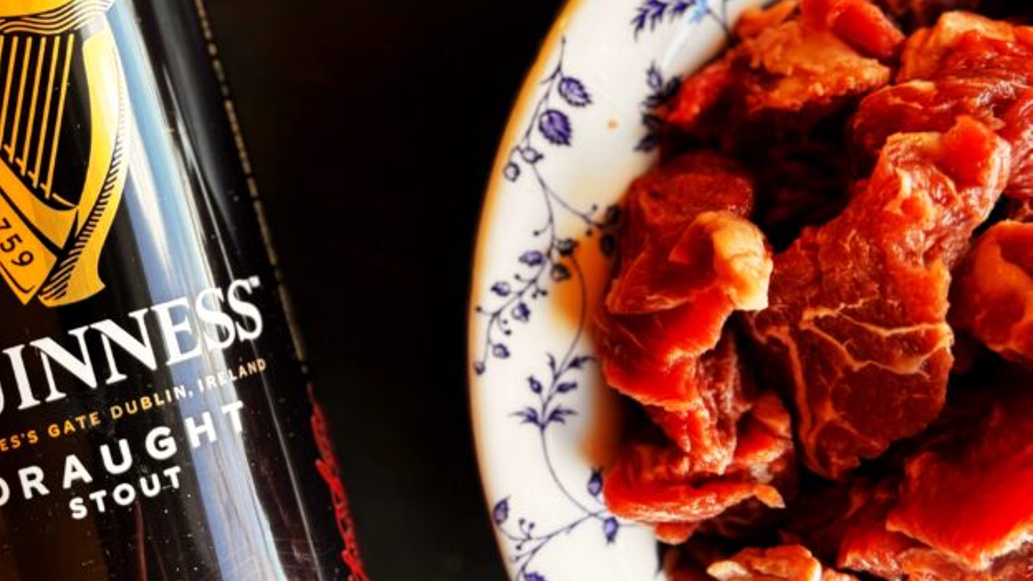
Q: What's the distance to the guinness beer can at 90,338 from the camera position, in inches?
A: It's roughly 11.7 inches from the lens.
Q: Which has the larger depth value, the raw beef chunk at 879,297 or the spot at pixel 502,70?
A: Looks like the spot at pixel 502,70.
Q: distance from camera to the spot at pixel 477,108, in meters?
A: Depth: 0.369 meters.
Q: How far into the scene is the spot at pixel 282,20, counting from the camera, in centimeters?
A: The camera is 36.7 centimeters from the spot at pixel 282,20.
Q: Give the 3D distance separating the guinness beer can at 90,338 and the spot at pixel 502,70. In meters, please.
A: The distance is about 0.108 meters.
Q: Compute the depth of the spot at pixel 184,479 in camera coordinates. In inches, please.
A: The spot at pixel 184,479 sits about 11.8 inches away.
